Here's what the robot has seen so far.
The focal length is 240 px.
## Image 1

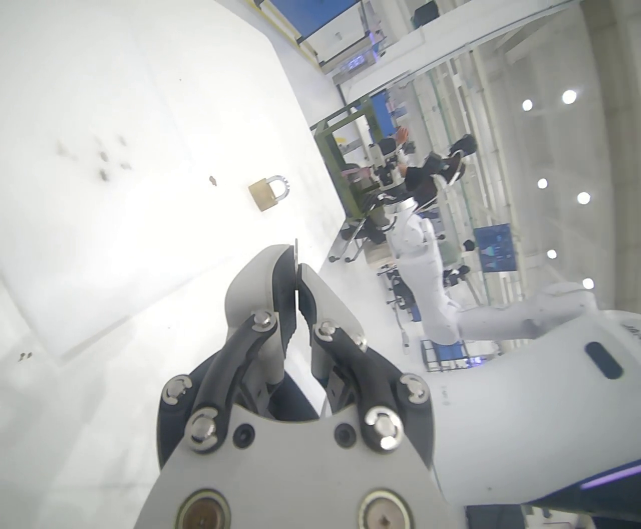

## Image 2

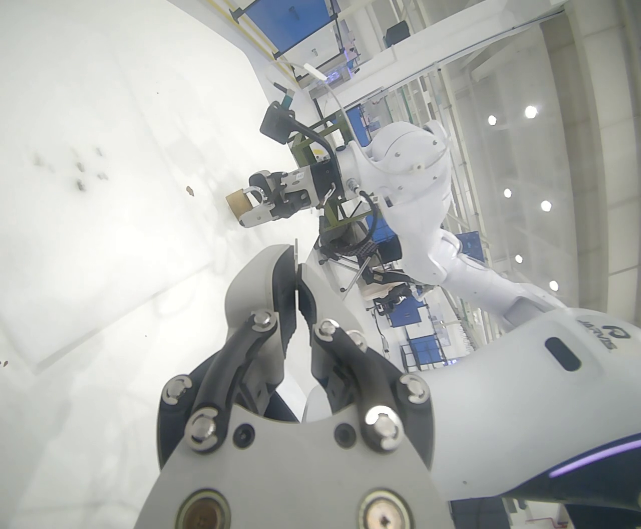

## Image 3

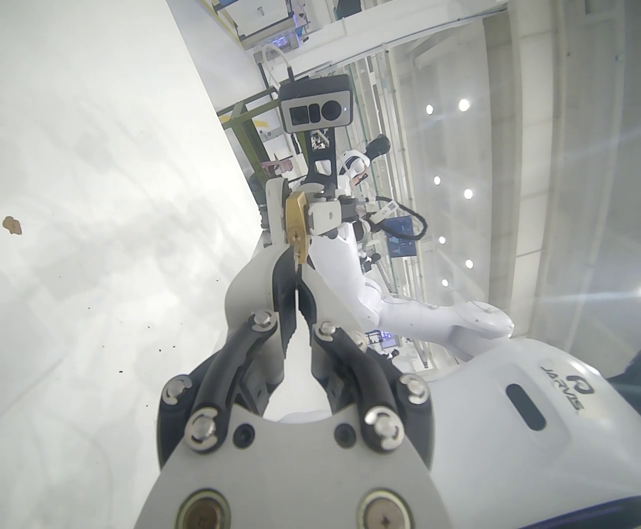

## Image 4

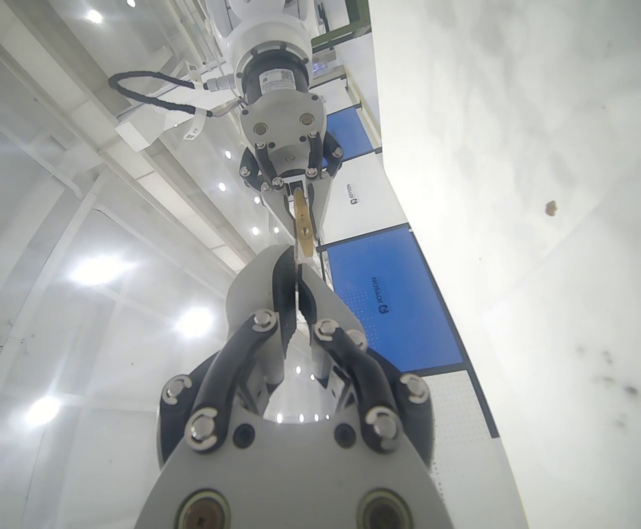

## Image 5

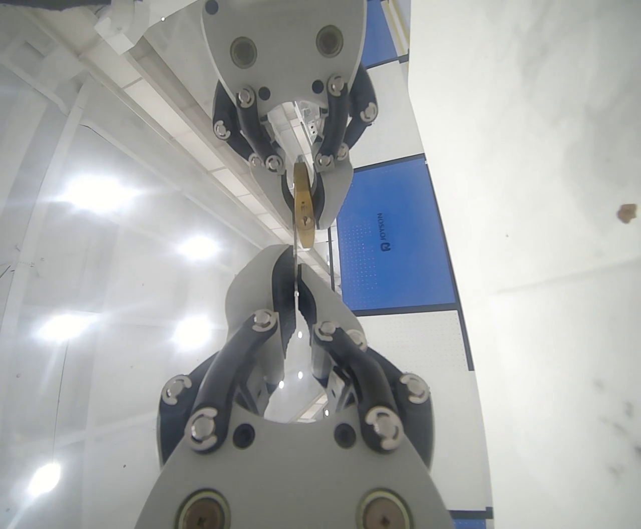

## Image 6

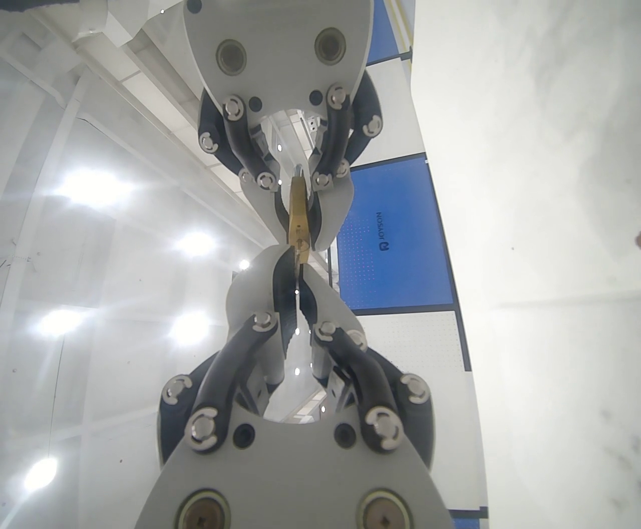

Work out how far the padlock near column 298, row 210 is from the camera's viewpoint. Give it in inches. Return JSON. {"answer_in": 4.9}
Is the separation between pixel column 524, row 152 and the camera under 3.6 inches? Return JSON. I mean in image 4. {"answer": false}
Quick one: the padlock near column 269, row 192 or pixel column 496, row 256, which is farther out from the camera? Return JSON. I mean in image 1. {"answer": "pixel column 496, row 256"}
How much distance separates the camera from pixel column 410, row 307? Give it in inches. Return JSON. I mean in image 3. {"answer_in": 21.5}
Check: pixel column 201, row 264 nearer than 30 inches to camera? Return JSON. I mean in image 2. {"answer": true}
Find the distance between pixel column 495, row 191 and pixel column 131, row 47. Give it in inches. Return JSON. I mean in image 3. {"answer_in": 207.2}
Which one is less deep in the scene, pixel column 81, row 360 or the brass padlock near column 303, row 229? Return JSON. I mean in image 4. {"answer": "brass padlock near column 303, row 229"}
